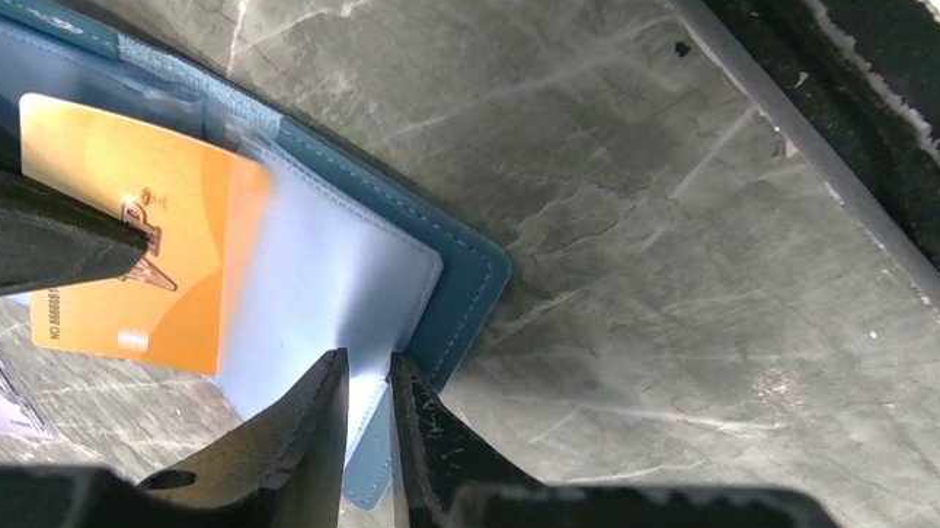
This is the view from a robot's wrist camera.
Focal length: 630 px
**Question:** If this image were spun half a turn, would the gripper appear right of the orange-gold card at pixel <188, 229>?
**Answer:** no

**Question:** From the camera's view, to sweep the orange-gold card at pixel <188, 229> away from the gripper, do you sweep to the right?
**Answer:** no

